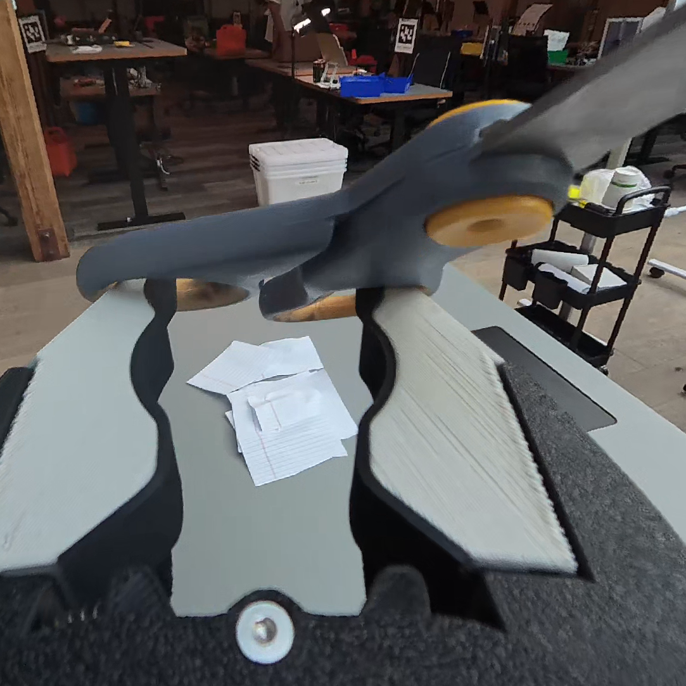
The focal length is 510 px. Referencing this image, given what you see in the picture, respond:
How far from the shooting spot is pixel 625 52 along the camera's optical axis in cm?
6.5

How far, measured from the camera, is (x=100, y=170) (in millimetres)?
4111

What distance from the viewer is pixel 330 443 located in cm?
69.0

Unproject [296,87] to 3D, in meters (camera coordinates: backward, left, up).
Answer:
(-4.312, 0.436, 2.255)

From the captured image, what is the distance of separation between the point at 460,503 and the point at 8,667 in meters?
0.06

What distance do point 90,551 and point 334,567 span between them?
20.92 inches

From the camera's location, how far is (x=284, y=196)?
10.251 ft

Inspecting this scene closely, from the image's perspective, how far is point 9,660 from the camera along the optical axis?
48 millimetres

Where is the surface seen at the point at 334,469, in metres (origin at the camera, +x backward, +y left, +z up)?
(-0.657, 0.018, -0.156)

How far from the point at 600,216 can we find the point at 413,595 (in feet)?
5.97

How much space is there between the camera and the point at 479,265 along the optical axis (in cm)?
288.9

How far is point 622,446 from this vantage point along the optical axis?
73.4 cm

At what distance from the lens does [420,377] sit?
0.09 metres

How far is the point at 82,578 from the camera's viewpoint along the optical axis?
6.2 centimetres

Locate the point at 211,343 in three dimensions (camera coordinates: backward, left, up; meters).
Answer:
(-0.852, 0.232, 0.001)
